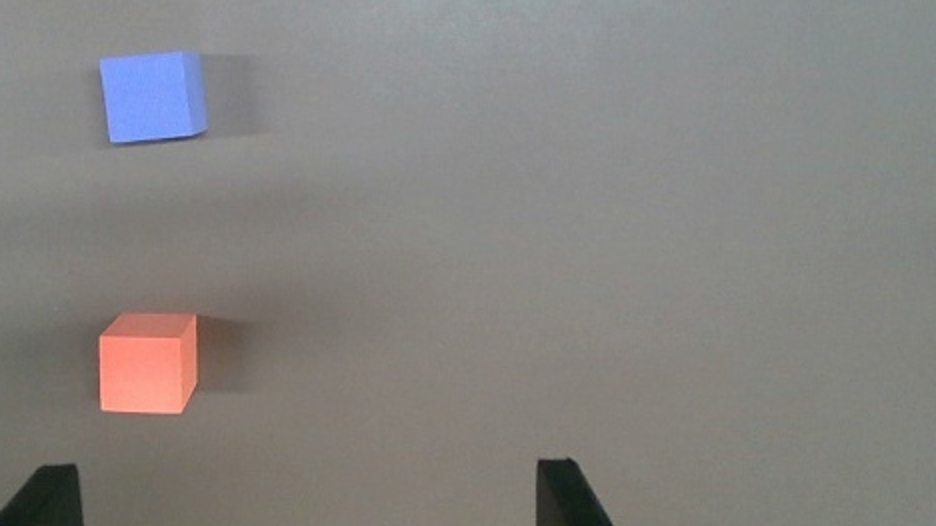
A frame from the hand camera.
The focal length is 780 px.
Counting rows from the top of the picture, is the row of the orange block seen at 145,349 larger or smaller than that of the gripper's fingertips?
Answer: smaller
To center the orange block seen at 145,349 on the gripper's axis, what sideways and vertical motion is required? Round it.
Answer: left: 15 centimetres and down: 10 centimetres
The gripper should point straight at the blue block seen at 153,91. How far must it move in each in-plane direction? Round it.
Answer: left: 13 centimetres and up: 9 centimetres
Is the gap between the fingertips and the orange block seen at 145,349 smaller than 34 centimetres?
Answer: no
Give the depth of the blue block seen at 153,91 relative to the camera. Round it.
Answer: 55 centimetres
